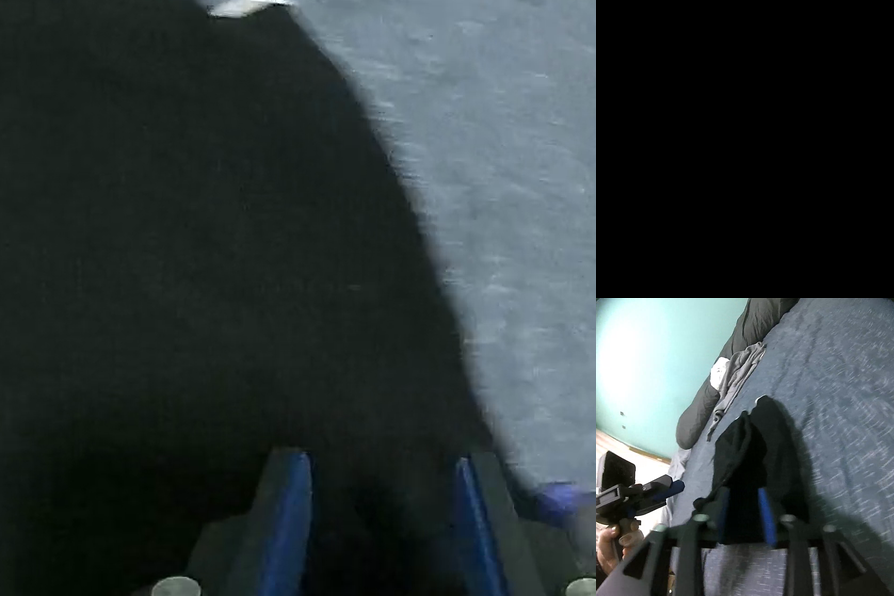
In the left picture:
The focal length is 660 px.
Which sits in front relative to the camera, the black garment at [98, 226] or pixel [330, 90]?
The black garment at [98, 226], by the look of it.
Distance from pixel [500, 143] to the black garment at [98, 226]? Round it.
They're about 25 cm apart.
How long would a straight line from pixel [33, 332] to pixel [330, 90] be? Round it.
17 cm
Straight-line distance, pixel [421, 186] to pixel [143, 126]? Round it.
Straight line: 16 cm.
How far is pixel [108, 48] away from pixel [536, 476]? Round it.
~28 cm
